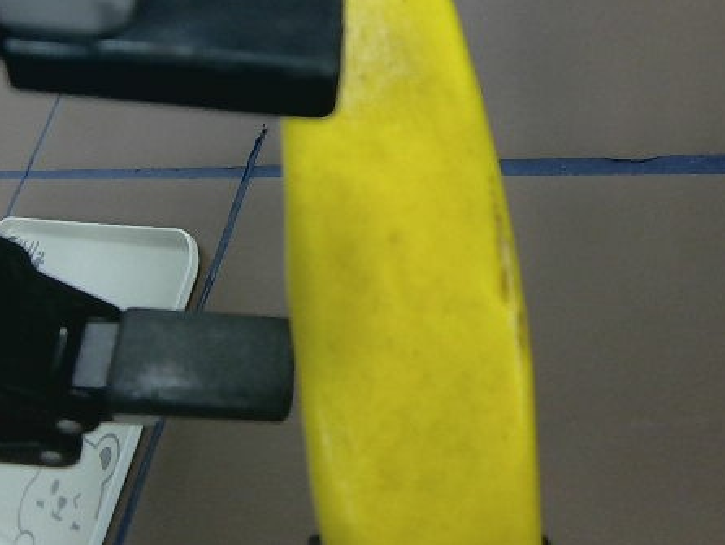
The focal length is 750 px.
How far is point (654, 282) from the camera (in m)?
0.34
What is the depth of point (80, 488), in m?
0.54
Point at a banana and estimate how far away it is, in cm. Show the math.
Location: (402, 269)
Opposite edges: (287, 237), (507, 212)
Apparent size = √((507 − 287)² + (237 − 212)²) = 221 px
Real size ≈ 3.8 cm
Distance from the camera = focal length × real size ÷ apparent size = 750 × 3.8 ÷ 221 = 12.9 cm
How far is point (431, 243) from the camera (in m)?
0.12
